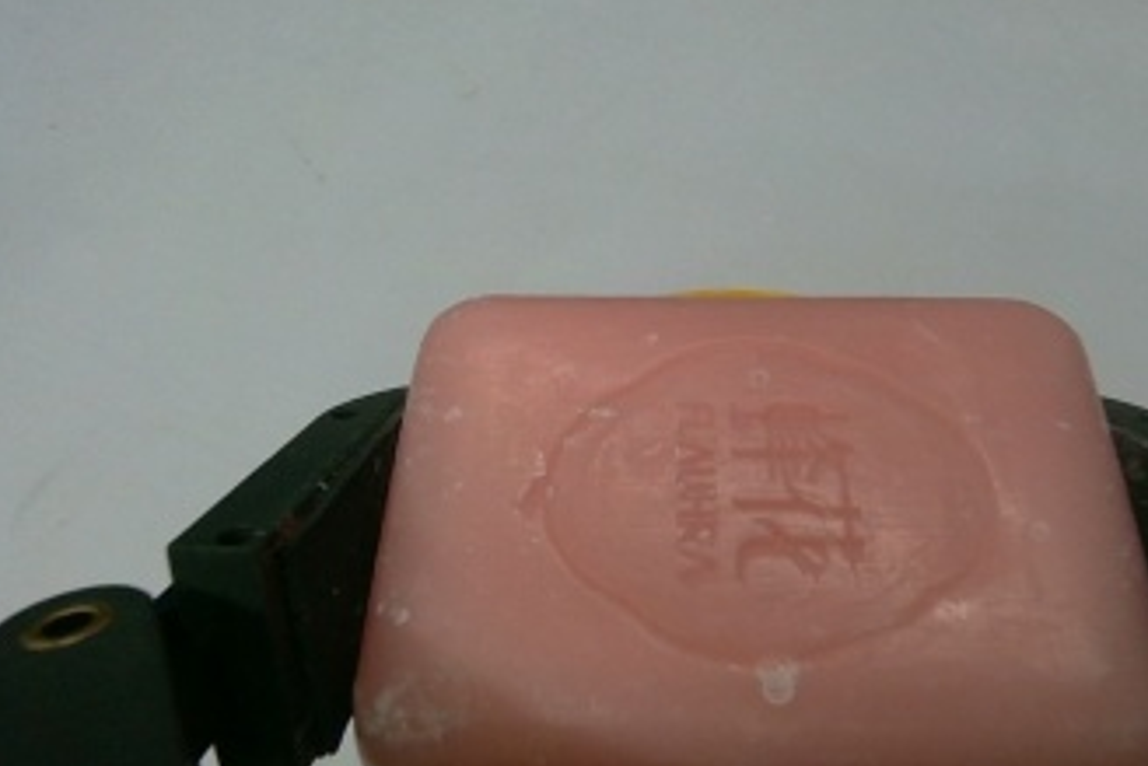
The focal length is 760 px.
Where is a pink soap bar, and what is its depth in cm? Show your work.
Pixel: (761, 568)
Edge pixels: (383, 545), (1135, 545)
Apparent size = 1135 - 383 = 752 px
Real size ≈ 7.2 cm
Depth = focal length × real size / apparent size = 760 × 7.2 / 752 = 7.3 cm
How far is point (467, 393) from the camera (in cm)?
7.9
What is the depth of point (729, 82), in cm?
29.8
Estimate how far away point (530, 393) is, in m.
0.079
